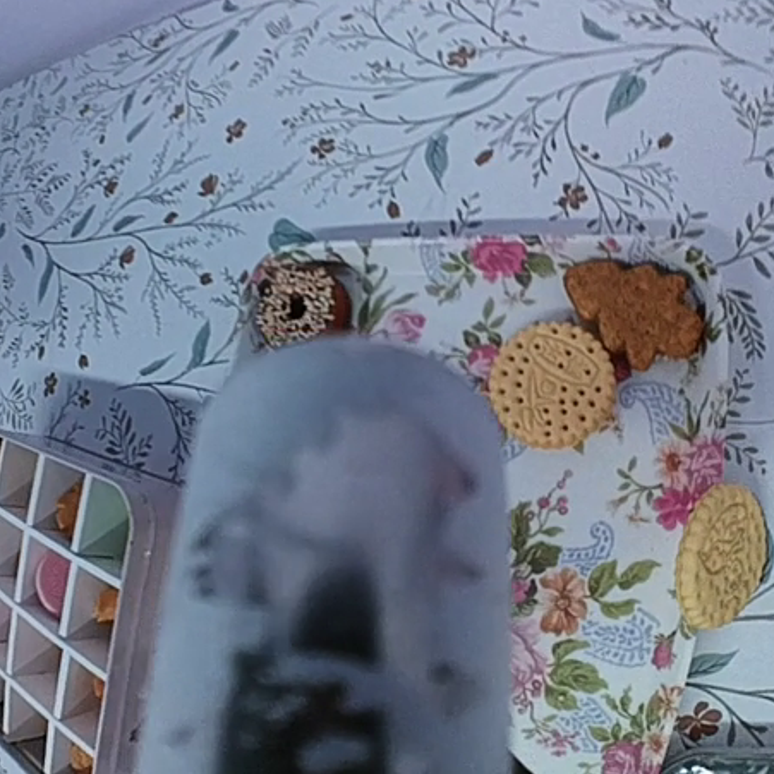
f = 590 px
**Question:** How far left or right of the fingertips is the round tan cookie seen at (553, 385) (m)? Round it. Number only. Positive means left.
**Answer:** -0.08

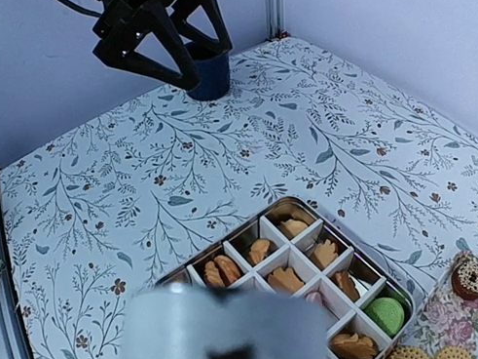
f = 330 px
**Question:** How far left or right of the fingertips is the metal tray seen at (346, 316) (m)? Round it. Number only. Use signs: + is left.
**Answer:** -0.10

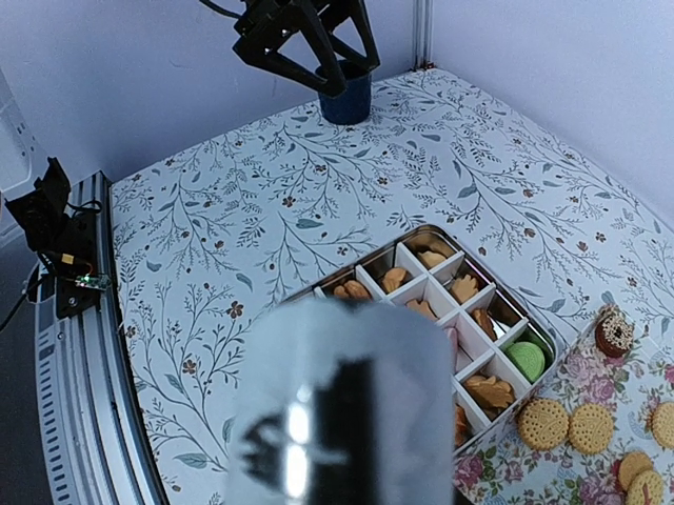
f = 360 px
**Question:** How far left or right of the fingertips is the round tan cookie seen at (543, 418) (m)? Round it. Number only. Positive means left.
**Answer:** -0.18

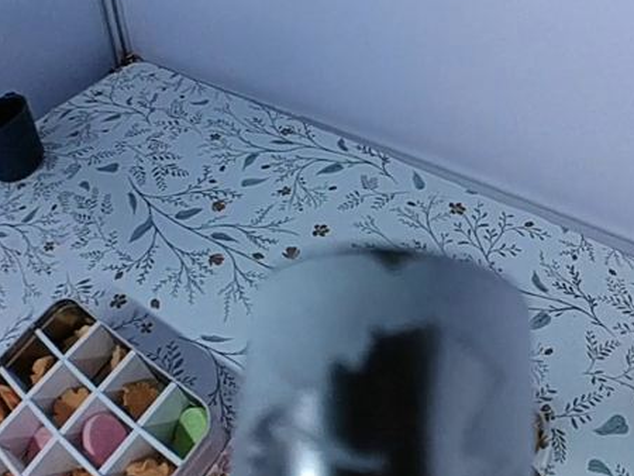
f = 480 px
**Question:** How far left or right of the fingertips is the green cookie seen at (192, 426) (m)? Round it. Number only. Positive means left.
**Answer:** 0.13

